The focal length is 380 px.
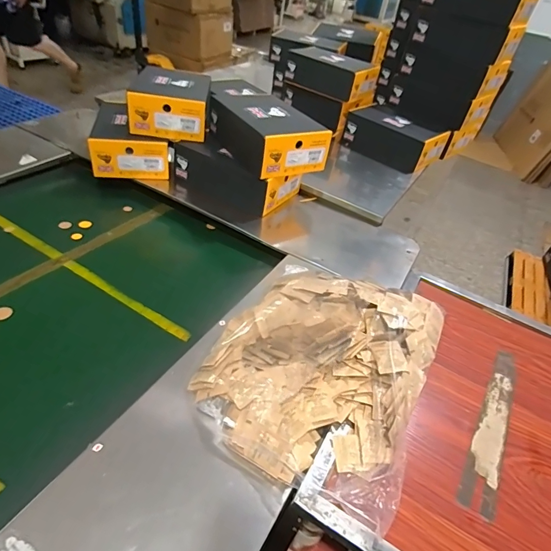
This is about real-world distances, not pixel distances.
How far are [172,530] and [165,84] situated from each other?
109.2 centimetres

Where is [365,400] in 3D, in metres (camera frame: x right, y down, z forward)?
(0.141, 0.195, 0.598)

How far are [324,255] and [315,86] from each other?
85.3 centimetres

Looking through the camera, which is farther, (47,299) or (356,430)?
(47,299)

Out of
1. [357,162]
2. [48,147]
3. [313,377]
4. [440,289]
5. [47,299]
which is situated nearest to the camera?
[313,377]

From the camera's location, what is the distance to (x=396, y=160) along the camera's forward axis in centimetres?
134.7

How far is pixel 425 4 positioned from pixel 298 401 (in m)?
1.42

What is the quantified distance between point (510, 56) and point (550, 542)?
4.673 feet

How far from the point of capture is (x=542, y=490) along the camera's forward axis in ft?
1.86

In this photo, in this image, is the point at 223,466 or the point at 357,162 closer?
the point at 223,466

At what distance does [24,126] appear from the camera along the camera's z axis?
136.5cm

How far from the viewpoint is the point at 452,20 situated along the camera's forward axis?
1.29 m

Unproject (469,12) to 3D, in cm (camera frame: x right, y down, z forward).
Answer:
(63.2, -85.4, 124.6)

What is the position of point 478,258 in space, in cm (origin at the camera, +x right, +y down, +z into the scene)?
(125.1, -10.3, 236.7)

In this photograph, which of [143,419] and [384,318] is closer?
[143,419]

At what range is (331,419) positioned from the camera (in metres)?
0.56

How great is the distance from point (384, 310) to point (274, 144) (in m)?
0.49

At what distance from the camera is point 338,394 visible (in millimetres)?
597

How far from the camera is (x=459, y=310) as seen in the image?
845 mm

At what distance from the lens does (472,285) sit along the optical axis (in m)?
2.18

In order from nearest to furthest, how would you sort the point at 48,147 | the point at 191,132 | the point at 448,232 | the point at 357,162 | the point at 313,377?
1. the point at 313,377
2. the point at 191,132
3. the point at 48,147
4. the point at 357,162
5. the point at 448,232

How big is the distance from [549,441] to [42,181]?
136.5 centimetres

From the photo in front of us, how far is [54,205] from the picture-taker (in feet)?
3.50
